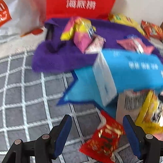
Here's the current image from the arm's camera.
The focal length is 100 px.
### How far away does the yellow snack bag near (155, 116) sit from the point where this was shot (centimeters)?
Approximately 11.6 cm.

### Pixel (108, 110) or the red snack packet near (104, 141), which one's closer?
I'd say the red snack packet near (104, 141).

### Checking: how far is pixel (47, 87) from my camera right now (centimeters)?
Looks like 17.5 cm.

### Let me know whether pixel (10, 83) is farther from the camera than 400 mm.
no

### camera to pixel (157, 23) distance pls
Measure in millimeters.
About 444 mm from the camera.

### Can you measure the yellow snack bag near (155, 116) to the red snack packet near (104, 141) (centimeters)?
That's roughly 8.7 cm.

